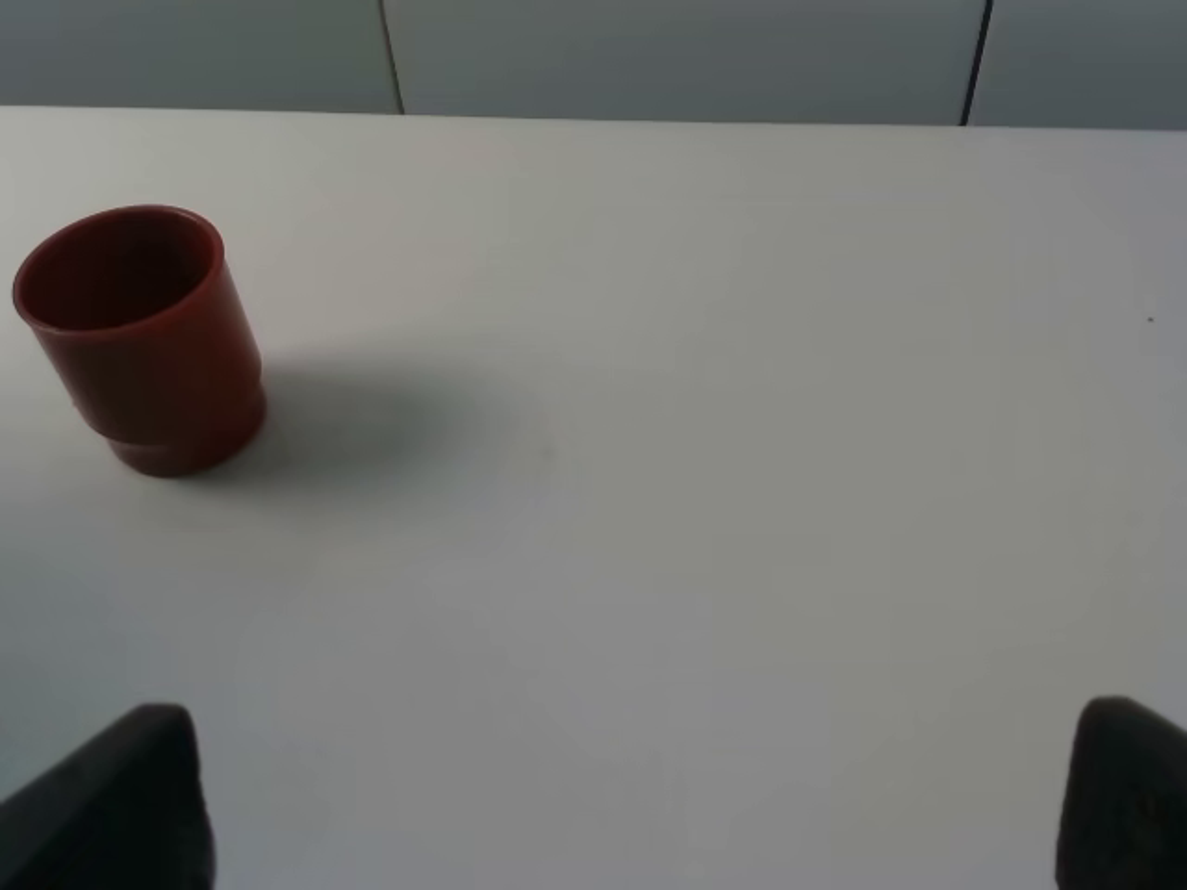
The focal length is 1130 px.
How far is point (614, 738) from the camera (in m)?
0.377
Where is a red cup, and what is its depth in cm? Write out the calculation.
Position in the image: (125, 295)
Edges: (90, 217), (214, 464)
Size in pixels = sqrt((214 - 90)^2 + (464 - 217)^2) = 276 px
Physical size: about 10.3 cm
Distance from the camera = focal length * physical size / size in pixels = 1130 * 10.3 / 276 = 42.2 cm
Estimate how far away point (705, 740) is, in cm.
37.7
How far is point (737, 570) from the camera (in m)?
0.419
